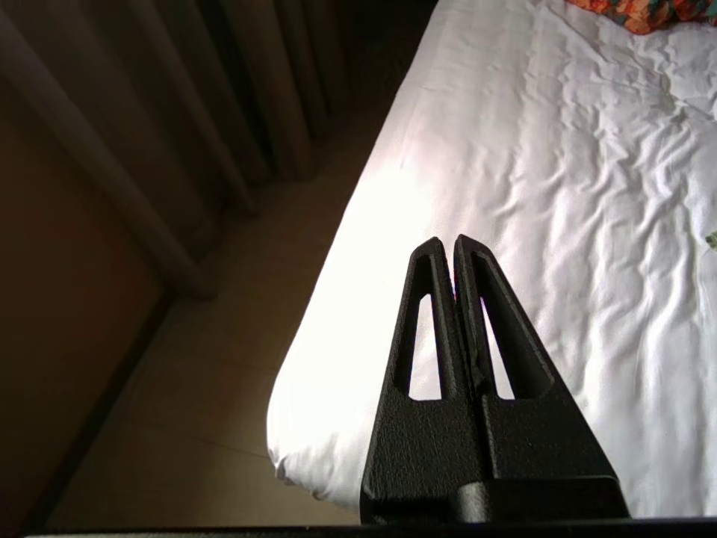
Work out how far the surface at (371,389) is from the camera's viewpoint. Roughly 55.3 cm.
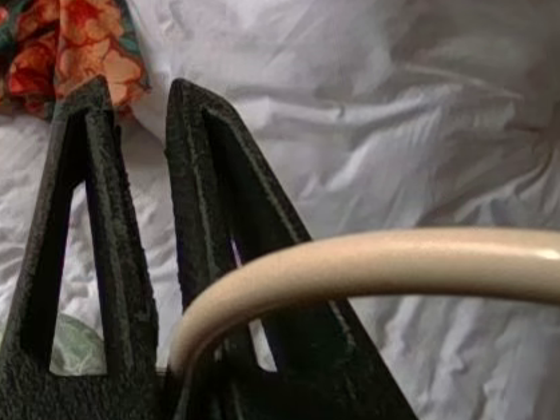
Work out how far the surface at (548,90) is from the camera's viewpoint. Roughly 109.8 cm.
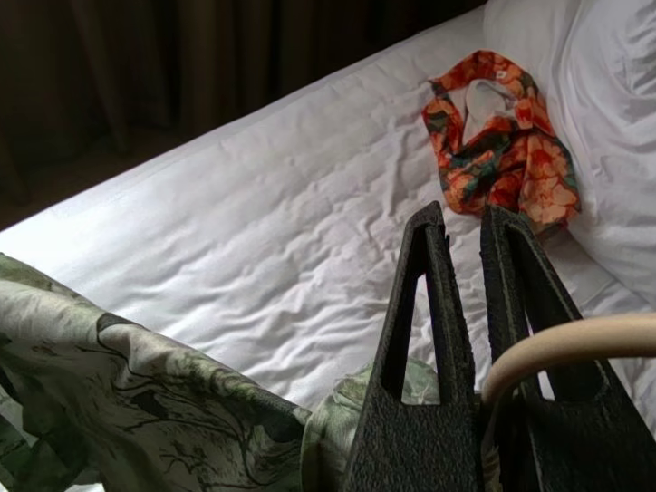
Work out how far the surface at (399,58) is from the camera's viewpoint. Roughly 129.1 cm.
